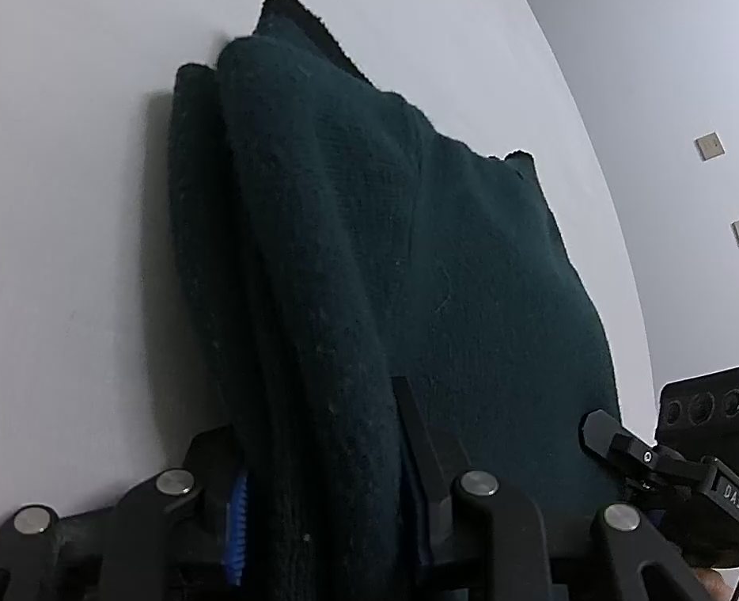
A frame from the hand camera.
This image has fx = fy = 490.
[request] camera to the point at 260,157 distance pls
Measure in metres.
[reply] That's 0.096 m.
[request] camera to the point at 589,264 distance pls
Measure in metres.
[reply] That's 0.538 m.
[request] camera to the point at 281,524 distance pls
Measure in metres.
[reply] That's 0.080 m.
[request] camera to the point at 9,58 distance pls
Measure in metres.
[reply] That's 0.082 m.
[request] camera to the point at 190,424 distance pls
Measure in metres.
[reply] That's 0.103 m.
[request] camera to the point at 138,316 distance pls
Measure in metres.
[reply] That's 0.100 m.
